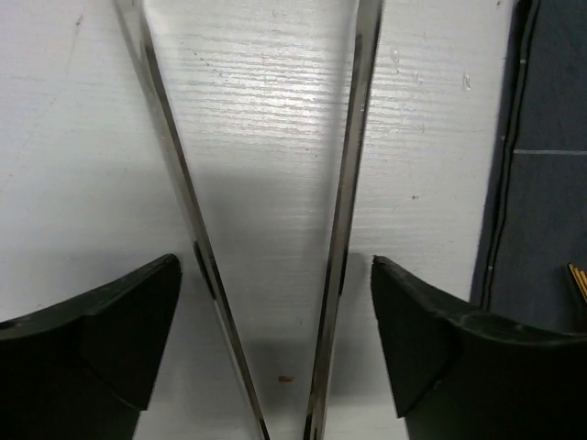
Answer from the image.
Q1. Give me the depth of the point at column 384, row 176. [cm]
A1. 15.3 cm.

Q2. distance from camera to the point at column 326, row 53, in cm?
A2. 14.2 cm.

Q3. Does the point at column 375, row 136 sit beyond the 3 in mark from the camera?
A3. Yes.

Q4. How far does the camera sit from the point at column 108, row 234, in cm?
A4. 14.6 cm.

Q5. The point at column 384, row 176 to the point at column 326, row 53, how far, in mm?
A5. 55 mm.

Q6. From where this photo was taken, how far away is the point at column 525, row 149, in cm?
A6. 15.6 cm.

